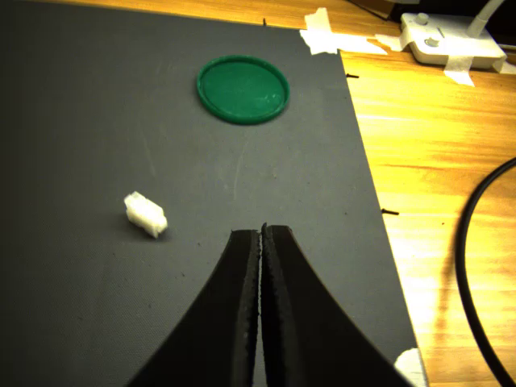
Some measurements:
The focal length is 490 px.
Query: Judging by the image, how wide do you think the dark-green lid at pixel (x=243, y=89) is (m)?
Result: 0.077 m
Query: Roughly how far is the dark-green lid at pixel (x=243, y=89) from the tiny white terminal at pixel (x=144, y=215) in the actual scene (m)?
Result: 0.166 m
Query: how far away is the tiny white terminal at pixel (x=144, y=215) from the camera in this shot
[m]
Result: 0.304 m
